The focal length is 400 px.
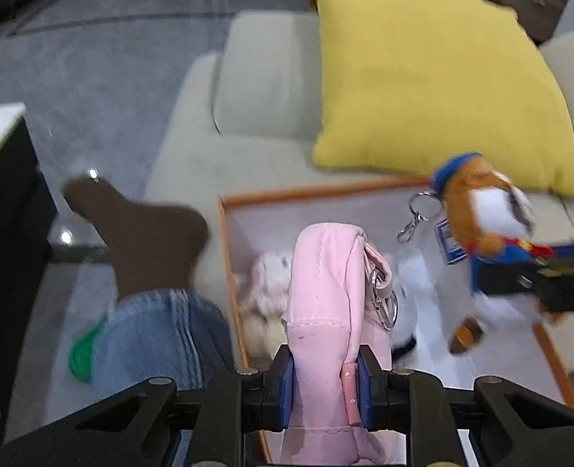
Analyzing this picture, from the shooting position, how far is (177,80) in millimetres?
1358

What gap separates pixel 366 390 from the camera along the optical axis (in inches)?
4.07

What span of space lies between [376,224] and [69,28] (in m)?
2.110

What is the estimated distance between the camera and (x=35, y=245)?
0.732m

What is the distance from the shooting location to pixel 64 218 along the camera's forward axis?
34.73 inches

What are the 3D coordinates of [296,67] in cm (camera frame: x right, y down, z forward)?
(1.0, -25.1, 57.0)

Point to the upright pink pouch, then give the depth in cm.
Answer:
[328, 298], 13.7 cm

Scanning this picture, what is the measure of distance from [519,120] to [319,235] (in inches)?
18.39

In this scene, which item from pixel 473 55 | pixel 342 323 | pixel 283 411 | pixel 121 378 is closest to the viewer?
pixel 283 411

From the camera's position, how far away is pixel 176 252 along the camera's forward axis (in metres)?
0.371

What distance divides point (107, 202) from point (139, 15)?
1.870 m

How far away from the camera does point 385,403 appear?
3.67 inches

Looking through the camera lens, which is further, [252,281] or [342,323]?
[252,281]

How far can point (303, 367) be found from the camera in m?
0.126

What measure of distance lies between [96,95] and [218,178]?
104.9 centimetres

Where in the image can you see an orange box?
(227, 242)

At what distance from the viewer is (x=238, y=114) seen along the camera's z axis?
0.565m

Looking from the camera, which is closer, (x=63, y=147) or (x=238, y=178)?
(x=238, y=178)

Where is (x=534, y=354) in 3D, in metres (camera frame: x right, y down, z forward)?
(0.180, 0.087, 0.241)
